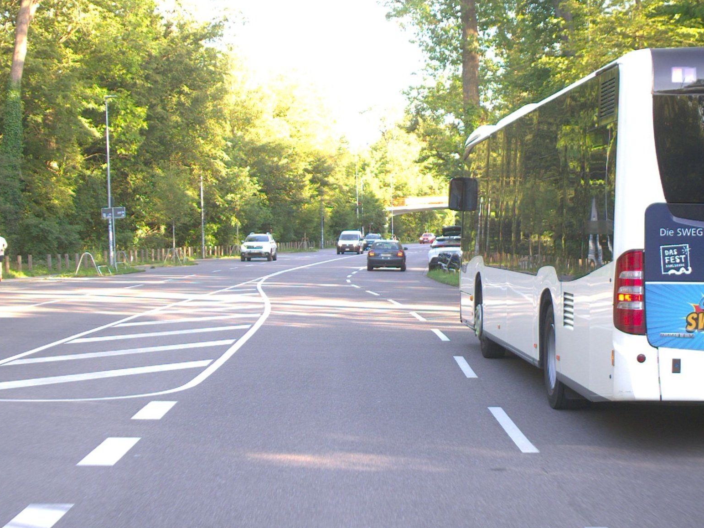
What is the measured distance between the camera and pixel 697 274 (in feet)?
32.9

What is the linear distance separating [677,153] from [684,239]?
552mm

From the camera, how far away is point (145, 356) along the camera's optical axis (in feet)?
69.1

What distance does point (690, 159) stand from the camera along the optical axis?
10.1 meters

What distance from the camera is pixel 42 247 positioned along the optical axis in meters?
76.6

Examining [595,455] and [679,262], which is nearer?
[679,262]

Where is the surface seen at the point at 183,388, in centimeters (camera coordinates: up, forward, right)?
(-132, 1670, -180)

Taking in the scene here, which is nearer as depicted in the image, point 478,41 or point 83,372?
point 83,372

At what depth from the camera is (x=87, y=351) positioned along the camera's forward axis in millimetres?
21799

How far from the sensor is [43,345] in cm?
2312

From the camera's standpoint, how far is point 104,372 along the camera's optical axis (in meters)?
18.6

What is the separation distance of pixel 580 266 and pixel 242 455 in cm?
353

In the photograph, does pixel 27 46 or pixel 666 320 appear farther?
pixel 27 46

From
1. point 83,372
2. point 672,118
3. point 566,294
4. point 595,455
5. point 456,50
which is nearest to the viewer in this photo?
point 672,118

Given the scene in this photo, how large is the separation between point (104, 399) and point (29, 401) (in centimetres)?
75

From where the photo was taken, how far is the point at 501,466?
11.1 meters

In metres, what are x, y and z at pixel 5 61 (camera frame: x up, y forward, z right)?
(9.98, 77.49, -17.18)

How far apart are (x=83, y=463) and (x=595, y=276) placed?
167 inches

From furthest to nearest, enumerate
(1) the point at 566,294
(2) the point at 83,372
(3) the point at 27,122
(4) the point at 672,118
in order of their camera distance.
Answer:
(3) the point at 27,122, (2) the point at 83,372, (1) the point at 566,294, (4) the point at 672,118

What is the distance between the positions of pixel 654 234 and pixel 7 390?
838 centimetres

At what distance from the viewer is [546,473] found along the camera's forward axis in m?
10.9

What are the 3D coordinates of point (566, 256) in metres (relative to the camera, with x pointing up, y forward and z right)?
(0.06, 13.96, 1.92)

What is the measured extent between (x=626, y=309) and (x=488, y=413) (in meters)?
3.79
